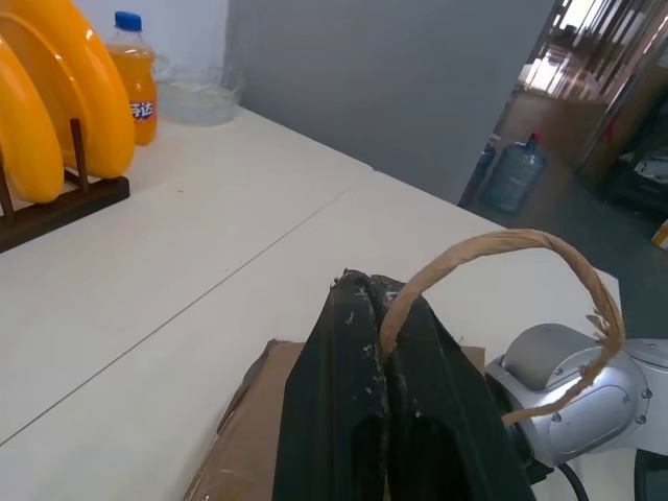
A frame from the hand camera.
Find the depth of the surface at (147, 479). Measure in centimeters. It's about 24.2 centimeters away.
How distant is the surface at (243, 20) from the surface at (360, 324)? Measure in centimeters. The distance is about 83.6 centimeters.
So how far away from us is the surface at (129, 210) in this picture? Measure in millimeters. Depth: 440 millimeters.
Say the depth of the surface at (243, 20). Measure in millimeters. The depth is 756 millimeters.
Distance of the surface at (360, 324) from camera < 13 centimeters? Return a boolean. True
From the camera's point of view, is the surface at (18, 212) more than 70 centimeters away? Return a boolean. False
